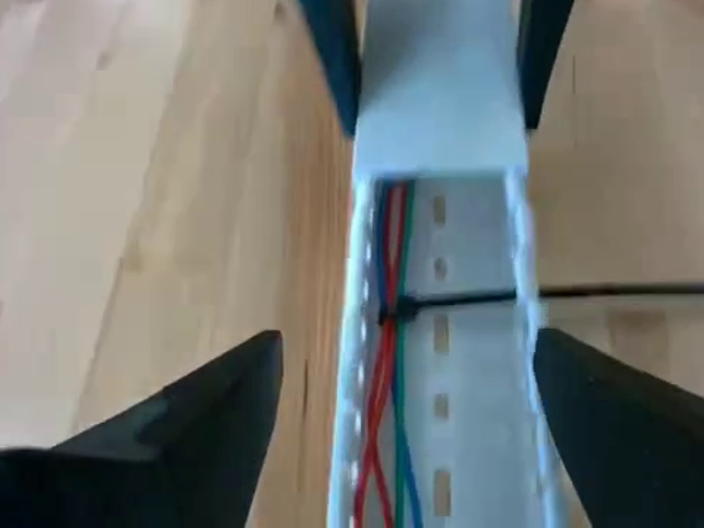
Now determine: the white slotted channel at <443, 279> or the point at <181, 395>, which is farther from the camera? Answer: the white slotted channel at <443, 279>
Now determine: the point at <483, 310> or the point at <687, 415>, which is farther from the camera? Answer: the point at <483, 310>
Now determine: the point at <261, 90> or the point at <195, 301>, which is farther from the camera? Answer: the point at <261, 90>
What distance is the point at <580, 311> from the camera at? A rough figure will do. Spell it out. Answer: seventeen centimetres
What depth does the camera see the point at <490, 63> at? A rough figure will do. Spell it out. Answer: sixteen centimetres
Distance from the point at <195, 301> to the white slotted channel at <443, 279>? A rough figure will do. Spell it out. Answer: ten centimetres
Estimate, in the real 3D scene, the distance from the point at <261, 90> to the point at <490, 63>. A rough figure will do. Spell it out. Answer: eleven centimetres
What distance is there between the point at <181, 395> and the point at <687, 415>? A rough figure will do. Spell it out. Answer: seven centimetres
